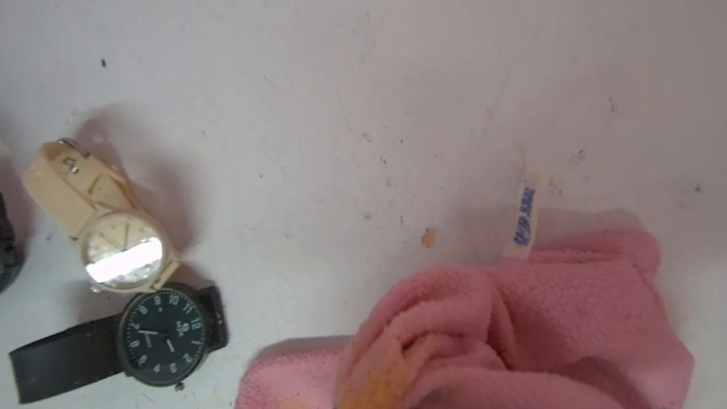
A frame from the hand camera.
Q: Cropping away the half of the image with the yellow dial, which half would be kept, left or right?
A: Right
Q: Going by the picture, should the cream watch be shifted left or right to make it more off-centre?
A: Left
